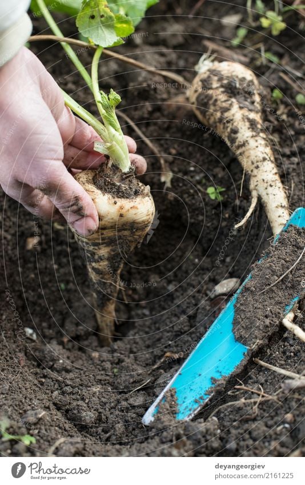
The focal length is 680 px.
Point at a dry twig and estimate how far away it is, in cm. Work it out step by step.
Pixel: (113, 55)
Opposite edges: (31, 36), (185, 79)
Apparent size = sqrt((185 - 31)^2 + (79 - 36)^2) = 160 px
Real size: about 14.3 cm
Distance = focal length * real size / apparent size = 680 * 14.3 / 160 = 60.8 cm
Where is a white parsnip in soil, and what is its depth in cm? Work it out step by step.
Pixel: (243, 135)
Opposite edges: (213, 62), (303, 339)
Apparent size = sqrt((303 - 213)^2 + (339 - 62)^2) = 291 px
Real size: about 24.7 cm
Distance = focal length * real size / apparent size = 680 * 24.7 / 291 = 57.7 cm
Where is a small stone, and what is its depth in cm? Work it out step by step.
Pixel: (225, 287)
Opposite edges: (209, 295), (240, 280)
Apparent size = sqrt((240 - 209)^2 + (295 - 280)^2) = 34 px
Real size: about 2.7 cm
Distance = focal length * real size / apparent size = 680 * 2.7 / 34 = 54.0 cm
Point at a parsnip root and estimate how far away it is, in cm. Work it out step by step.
Pixel: (112, 239)
Opposite edges: (102, 343), (116, 168)
Apparent size = sqrt((116 - 102)^2 + (343 - 168)^2) = 176 px
Real size: about 13.4 cm
Distance = focal length * real size / apparent size = 680 * 13.4 / 176 = 51.8 cm
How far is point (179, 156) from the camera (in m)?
0.62
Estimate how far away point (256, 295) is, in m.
0.50
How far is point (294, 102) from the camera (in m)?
0.62
